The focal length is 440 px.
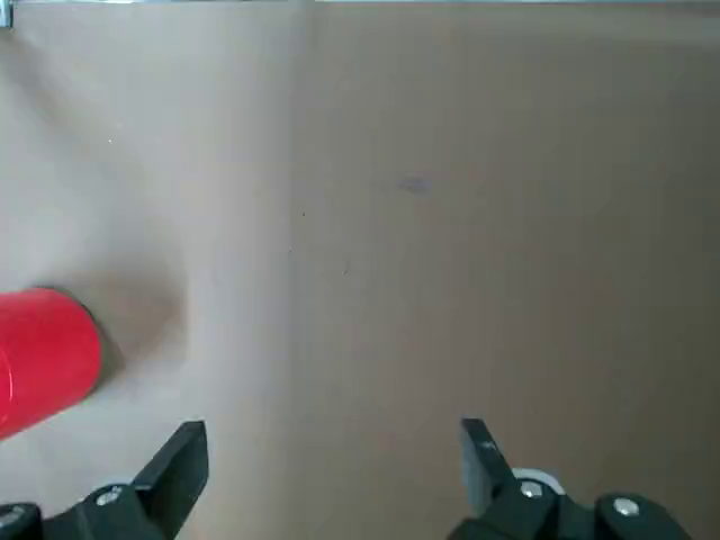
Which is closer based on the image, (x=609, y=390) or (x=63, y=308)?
(x=63, y=308)

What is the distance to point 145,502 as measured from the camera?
105mm

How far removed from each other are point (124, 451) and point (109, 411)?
0.213 ft

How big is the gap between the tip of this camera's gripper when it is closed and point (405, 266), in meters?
0.48

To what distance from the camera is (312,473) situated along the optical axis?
2.109 ft

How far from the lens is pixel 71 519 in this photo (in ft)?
0.32

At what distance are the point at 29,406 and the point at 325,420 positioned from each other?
0.37 meters

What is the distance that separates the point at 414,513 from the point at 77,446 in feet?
1.69

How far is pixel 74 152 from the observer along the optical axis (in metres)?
0.62

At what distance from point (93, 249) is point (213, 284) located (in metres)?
0.18

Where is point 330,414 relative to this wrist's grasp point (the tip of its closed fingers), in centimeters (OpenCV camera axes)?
(-3.7, 15.5, 48.3)

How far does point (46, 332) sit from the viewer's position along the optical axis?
1.773 ft

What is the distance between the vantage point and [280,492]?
645 mm

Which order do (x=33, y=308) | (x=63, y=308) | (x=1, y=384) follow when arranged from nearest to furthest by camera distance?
(x=1, y=384) → (x=33, y=308) → (x=63, y=308)

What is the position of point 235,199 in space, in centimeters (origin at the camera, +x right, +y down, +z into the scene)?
(-18.0, -10.4, 62.4)

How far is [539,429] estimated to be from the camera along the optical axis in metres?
0.64

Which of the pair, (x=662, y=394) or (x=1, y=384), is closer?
(x=1, y=384)

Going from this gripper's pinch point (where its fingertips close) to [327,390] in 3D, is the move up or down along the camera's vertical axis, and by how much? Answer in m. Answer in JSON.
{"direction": "down", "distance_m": 0.119}

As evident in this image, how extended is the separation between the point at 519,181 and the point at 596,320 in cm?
23.0

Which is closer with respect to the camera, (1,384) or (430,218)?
(1,384)

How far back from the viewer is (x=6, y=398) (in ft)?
1.55

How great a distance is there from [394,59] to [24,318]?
0.59 metres

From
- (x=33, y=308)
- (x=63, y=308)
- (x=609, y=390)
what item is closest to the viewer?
(x=33, y=308)

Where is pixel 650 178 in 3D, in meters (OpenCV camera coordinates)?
(0.412, -0.133, 0.615)

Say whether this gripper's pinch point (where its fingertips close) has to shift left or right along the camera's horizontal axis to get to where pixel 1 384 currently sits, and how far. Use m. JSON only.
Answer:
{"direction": "left", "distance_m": 0.380}

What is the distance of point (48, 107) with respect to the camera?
2.042 feet

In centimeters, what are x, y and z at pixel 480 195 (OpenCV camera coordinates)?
(17.0, -10.9, 62.0)
